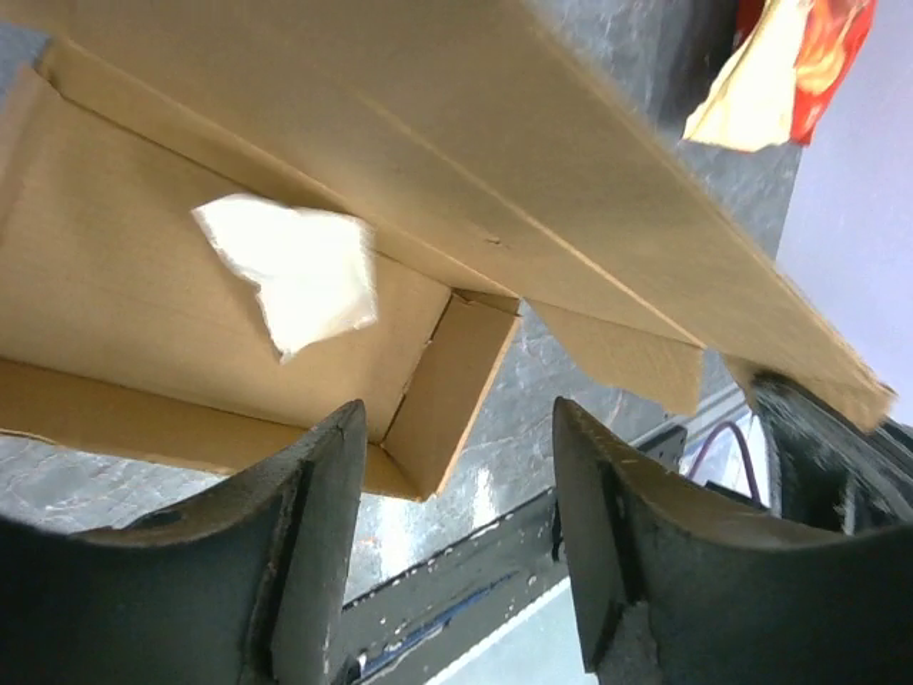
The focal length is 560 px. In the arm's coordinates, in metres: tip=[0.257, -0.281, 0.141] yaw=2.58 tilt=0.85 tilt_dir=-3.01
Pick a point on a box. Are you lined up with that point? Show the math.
Box: pixel (103, 286)
Going straight down, the gripper lands at: (277, 318)
Gap right in the picture: about -0.055 m
Gap up in the picture: about 0.020 m
Picture right, in the arm's axes = (cos(yaw), sin(yaw)) = (cos(2.58), sin(2.58)) = (-0.846, 0.533)
Picture up, in the arm's axes = (-sin(yaw), cos(yaw)) = (-0.533, -0.846)
Move = gap right * picture right + gap up * picture up = -0.055 * (-0.846, 0.533) + 0.020 * (-0.533, -0.846) = (0.036, -0.046) m
Goal = tip + move = (0.257, -0.281) + (0.036, -0.046) = (0.293, -0.327) m
Distance to move = sqrt(0.036^2 + (-0.046)^2) = 0.058 m
Lined up (within 0.02 m)? 0.058 >= 0.02, so no
